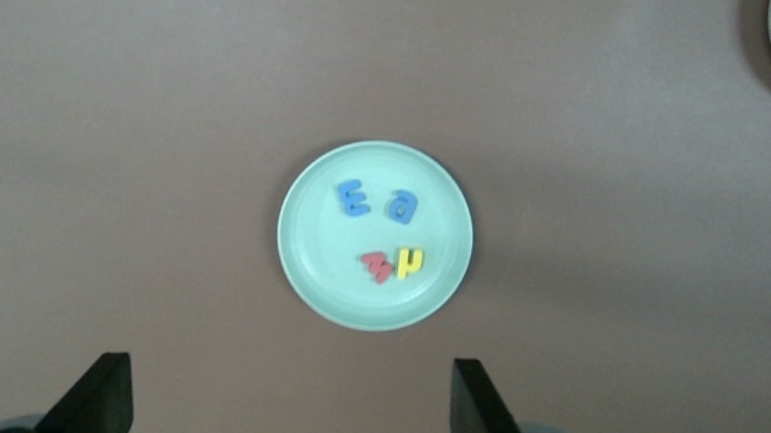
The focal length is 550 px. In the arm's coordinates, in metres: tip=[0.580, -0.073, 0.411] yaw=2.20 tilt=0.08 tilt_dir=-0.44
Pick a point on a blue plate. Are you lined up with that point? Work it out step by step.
Blue plate: at (370, 201)
Going straight down, the gripper lands at: (345, 188)
Offset right in the picture ≈ 0.026 m
Offset up in the picture ≈ -0.014 m
Picture right, in the arm's axes = (cos(yaw), sin(yaw)) = (cos(2.20), sin(2.20)) = (-0.589, 0.808)
Picture up, in the arm's axes = (-sin(yaw), cos(yaw)) = (-0.808, -0.589)
Move = offset right * picture right + offset up * picture up = 0.026 * (-0.589, 0.808) + (-0.014) * (-0.808, -0.589) = (-0.004, 0.029) m
Goal = tip + move = (0.580, -0.073) + (-0.004, 0.029) = (0.576, -0.044) m
Distance to move = sqrt((-0.004)^2 + 0.029^2) = 0.029 m
Lined up (within 0.02 m)? 0.029 >= 0.02, so no
